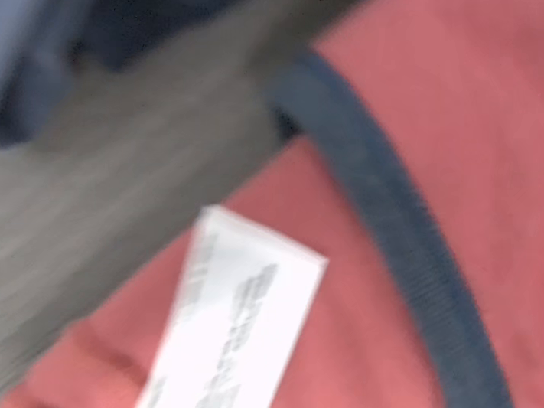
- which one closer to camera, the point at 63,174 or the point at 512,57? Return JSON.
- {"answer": "point at 512,57"}
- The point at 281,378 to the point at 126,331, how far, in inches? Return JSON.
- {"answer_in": 1.8}
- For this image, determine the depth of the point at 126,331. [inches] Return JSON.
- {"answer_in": 5.8}
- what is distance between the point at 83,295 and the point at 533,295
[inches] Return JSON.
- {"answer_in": 5.3}
